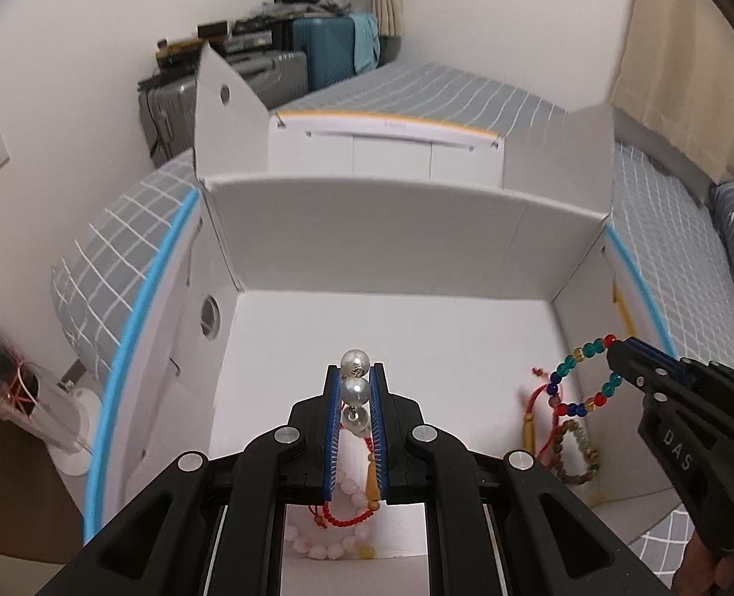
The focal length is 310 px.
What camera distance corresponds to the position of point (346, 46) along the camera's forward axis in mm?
783

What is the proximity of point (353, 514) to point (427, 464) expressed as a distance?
15.1 cm

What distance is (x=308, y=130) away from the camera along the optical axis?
37.9 centimetres

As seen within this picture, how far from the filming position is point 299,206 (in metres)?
0.206

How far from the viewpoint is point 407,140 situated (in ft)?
1.293

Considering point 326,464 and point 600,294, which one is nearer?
point 326,464

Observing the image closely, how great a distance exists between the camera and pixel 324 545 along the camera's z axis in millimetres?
159

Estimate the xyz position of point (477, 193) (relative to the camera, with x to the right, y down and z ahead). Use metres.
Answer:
(0.078, -0.073, 0.201)

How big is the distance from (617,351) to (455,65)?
1256 millimetres

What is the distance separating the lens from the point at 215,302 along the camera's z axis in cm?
22.5

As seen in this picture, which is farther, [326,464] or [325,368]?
[325,368]

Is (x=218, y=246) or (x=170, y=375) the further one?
(x=218, y=246)

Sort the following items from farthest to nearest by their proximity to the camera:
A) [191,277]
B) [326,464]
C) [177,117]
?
[177,117] → [191,277] → [326,464]

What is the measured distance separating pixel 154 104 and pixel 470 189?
748mm

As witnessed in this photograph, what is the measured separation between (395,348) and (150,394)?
0.186 metres

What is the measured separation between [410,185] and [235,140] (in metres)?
0.173

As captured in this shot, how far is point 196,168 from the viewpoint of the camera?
17.8 cm

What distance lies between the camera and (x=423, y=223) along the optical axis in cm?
22.2

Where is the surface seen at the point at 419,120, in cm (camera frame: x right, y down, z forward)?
(7.8, -25.2, 38.9)

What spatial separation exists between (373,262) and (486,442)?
0.171 meters

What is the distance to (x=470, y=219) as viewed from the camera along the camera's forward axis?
21.9cm

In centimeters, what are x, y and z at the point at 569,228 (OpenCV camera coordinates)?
(17.2, -5.9, 22.1)

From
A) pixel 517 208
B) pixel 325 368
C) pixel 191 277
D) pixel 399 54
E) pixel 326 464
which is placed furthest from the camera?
pixel 399 54
